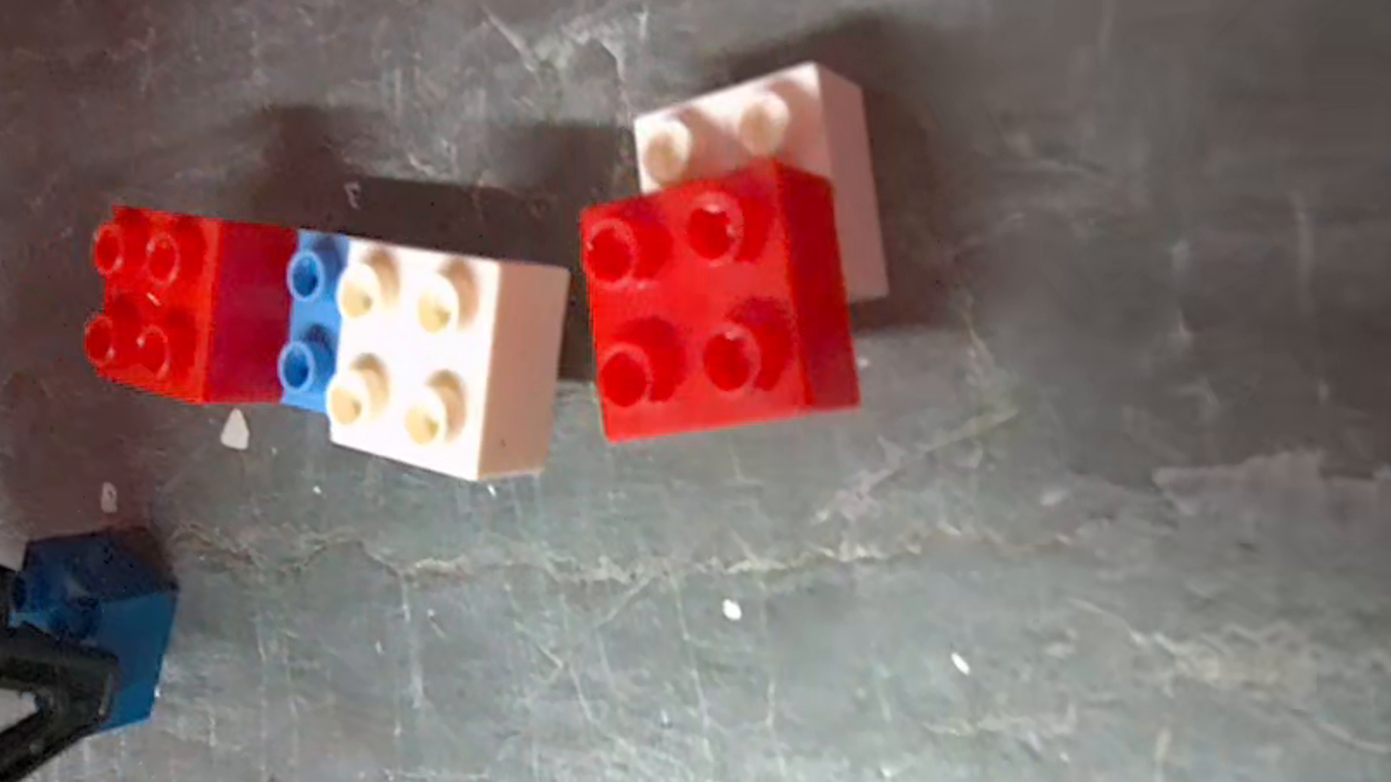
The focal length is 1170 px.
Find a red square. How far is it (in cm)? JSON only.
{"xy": [715, 288], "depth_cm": 15.6}
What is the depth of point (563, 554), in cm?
21.5
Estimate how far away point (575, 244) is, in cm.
21.5
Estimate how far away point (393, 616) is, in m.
0.237
